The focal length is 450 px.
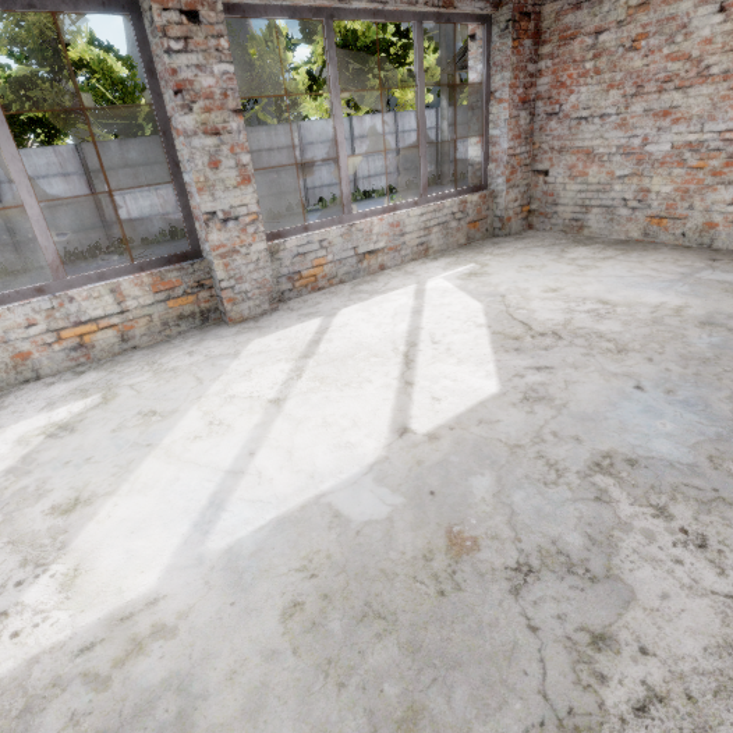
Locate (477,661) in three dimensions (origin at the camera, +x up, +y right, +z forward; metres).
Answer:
(-1.00, 0.37, 1.59)

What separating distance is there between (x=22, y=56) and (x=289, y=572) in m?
21.7

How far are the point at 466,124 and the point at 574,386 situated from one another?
26.5 m

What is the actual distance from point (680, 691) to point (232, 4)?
5.49 metres

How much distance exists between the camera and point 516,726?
1420 mm

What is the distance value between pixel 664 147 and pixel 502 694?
621 centimetres

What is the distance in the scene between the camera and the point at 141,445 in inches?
113

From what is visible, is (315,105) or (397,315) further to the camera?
(315,105)

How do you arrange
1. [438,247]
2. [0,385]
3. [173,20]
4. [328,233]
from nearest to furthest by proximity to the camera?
[173,20] < [0,385] < [328,233] < [438,247]

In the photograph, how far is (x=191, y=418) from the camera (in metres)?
3.11

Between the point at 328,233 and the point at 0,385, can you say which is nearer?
the point at 0,385

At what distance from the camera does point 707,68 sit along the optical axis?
4861 mm

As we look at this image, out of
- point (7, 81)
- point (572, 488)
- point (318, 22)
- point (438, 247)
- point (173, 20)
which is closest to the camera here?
point (572, 488)

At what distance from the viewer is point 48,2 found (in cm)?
320

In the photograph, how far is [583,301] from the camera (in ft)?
14.2

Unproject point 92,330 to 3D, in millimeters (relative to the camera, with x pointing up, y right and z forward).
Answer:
(340, -2575, 4039)

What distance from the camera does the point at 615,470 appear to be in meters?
2.34

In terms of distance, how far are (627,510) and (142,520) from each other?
92.4 inches

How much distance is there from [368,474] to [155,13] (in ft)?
12.9

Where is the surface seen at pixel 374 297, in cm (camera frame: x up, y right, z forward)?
(79, 7, 503)

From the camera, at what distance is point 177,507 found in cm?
234

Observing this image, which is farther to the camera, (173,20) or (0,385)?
(0,385)

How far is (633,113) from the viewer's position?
18.1ft
